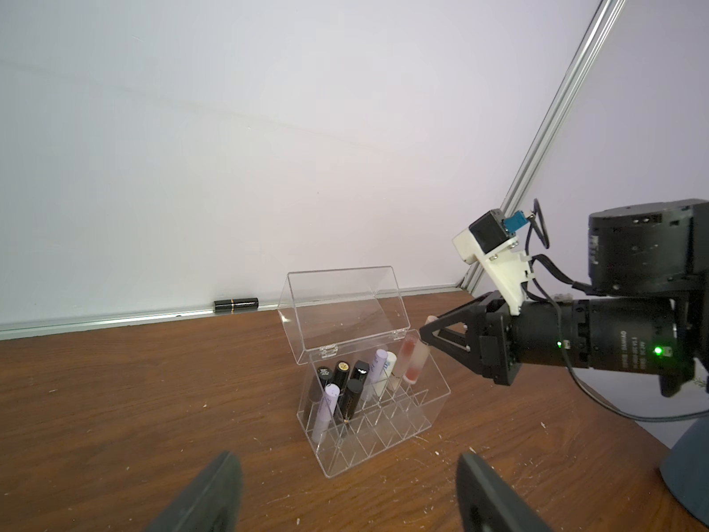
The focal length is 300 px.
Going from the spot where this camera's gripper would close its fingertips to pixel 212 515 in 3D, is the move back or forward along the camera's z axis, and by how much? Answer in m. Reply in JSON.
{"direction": "back", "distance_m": 0.023}

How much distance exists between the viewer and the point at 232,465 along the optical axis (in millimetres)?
81

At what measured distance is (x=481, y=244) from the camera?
0.29 m

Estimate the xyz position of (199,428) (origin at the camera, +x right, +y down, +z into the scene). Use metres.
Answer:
(-0.184, 0.180, 0.336)

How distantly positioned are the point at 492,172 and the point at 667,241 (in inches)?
21.90

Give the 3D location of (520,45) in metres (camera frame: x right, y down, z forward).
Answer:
(0.302, -0.375, 0.589)

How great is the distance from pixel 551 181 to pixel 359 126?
0.51 metres

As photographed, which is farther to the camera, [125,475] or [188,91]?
[188,91]

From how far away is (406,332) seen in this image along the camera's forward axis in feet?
1.44

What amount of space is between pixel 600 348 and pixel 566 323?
0.091 feet

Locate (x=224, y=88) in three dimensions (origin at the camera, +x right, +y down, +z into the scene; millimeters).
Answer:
(-167, -211, 393)

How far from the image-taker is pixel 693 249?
0.21 meters

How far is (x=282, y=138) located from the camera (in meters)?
0.46

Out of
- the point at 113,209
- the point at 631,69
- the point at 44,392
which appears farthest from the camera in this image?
the point at 631,69

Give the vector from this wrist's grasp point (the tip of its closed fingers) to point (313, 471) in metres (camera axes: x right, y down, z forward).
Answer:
(-0.044, 0.161, 0.233)

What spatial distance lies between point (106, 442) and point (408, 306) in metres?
0.57

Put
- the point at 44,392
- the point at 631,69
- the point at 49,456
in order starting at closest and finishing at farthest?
the point at 49,456 < the point at 44,392 < the point at 631,69

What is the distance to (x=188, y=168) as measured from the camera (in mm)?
414

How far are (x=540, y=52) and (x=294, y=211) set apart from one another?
1.832 ft

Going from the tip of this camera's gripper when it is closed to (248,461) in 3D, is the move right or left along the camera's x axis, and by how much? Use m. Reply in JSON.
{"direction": "left", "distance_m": 0.116}

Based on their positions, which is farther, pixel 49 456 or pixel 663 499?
pixel 663 499

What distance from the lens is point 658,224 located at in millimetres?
210

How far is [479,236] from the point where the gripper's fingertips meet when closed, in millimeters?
248

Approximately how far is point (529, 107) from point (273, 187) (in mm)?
575

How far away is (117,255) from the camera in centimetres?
41.9

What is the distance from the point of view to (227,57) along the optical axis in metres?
0.38

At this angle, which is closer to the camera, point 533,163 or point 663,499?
point 663,499
